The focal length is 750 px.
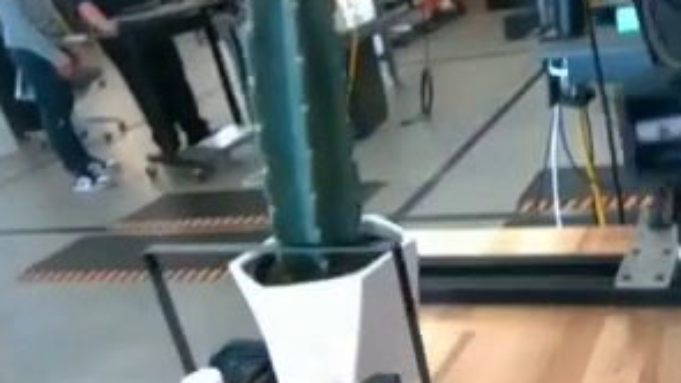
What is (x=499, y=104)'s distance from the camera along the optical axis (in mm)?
3858

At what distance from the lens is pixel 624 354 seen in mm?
578

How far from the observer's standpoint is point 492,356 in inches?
24.72

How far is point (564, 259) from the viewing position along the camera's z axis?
0.706 m

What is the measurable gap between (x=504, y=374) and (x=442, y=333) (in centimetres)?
9.9

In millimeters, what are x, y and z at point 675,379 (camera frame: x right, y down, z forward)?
(255, 143, 527)

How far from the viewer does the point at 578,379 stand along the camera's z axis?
563 mm

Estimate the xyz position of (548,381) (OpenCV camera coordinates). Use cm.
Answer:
(16.6, 15.2, 57.1)

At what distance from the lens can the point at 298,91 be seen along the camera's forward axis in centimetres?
49.5

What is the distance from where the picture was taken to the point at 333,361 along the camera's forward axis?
1.767 feet

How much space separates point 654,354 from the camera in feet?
1.858

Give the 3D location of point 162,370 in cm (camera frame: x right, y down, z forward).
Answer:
(-52.1, 54.0, 232.5)

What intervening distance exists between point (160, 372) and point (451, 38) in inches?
115.11

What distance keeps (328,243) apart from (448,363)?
185 millimetres

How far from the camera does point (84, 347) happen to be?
2.615m

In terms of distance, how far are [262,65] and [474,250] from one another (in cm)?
37.7
